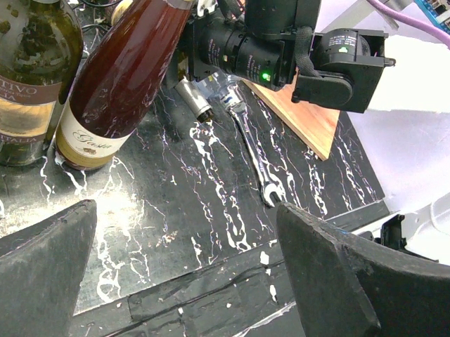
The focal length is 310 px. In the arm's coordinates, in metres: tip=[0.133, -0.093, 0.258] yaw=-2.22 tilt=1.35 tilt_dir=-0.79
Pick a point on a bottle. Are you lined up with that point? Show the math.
Bottle: at (24, 31)
Spot straight below the gripper: (72, 265)
Offset right in the picture ≈ -0.091 m
Offset up in the picture ≈ 0.113 m
Picture right, in the arm's axes = (cos(yaw), sin(yaw)) = (cos(-2.22), sin(-2.22)) = (-0.605, -0.797)
Picture up, in the arm's axes = (-sin(yaw), cos(yaw)) = (0.797, -0.605)
Move = offset right * picture right + offset up * picture up = -0.091 * (-0.605, -0.797) + 0.113 * (0.797, -0.605) = (0.145, 0.004) m
New position = tip + move = (0.133, -0.093) + (0.145, 0.004) = (0.278, -0.089) m
Distance to move = sqrt(0.145^2 + 0.004^2) = 0.145 m
Lined up (within 0.02 m)? 0.145 >= 0.02, so no
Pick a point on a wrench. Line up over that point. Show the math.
Wrench: at (233, 102)
Spot straight below the gripper: (72, 265)
Offset right in the picture ≈ 0.197 m
Offset up in the picture ≈ 0.263 m
Picture right, in the arm's axes = (cos(yaw), sin(yaw)) = (cos(-2.22), sin(-2.22)) = (-0.605, -0.797)
Picture up, in the arm's axes = (-sin(yaw), cos(yaw)) = (0.797, -0.605)
Move = offset right * picture right + offset up * picture up = 0.197 * (-0.605, -0.797) + 0.263 * (0.797, -0.605) = (0.090, -0.316) m
New position = tip + move = (0.133, -0.093) + (0.090, -0.316) = (0.223, -0.409) m
Distance to move = sqrt(0.090^2 + (-0.316)^2) = 0.329 m
Already lined up (within 0.02 m)? 0.329 >= 0.02, so no
